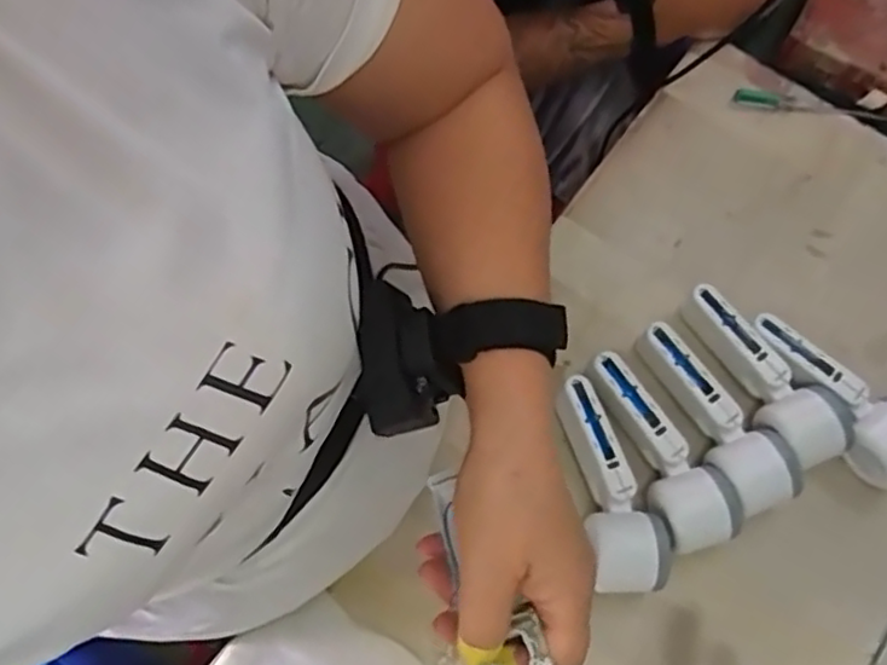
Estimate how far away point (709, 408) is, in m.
0.598
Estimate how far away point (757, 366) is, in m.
0.601
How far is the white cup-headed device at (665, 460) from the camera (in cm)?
61.3
